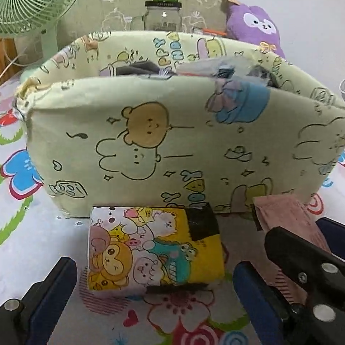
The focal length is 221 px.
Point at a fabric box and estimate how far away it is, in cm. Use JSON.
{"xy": [180, 150], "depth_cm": 10.2}
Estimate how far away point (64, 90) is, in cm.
7.2
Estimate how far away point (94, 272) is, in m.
0.103
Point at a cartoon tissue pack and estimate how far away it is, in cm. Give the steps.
Pixel: (155, 247)
Endpoints: (87, 252), (223, 249)
Size in the image = sqrt((223 - 87)^2 + (252 - 249)^2) = 136 px
Actual size: about 7.2 cm
Depth = focal length * actual size / size in the image = 221 * 7.2 / 136 = 11.7 cm
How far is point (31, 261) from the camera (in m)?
0.129
